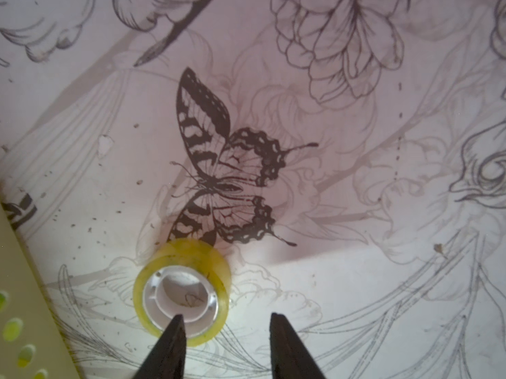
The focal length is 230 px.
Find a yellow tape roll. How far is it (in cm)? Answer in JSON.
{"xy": [183, 282], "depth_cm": 12.4}
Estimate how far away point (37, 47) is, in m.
0.103
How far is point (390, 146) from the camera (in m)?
0.099
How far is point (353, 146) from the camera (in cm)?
10.1
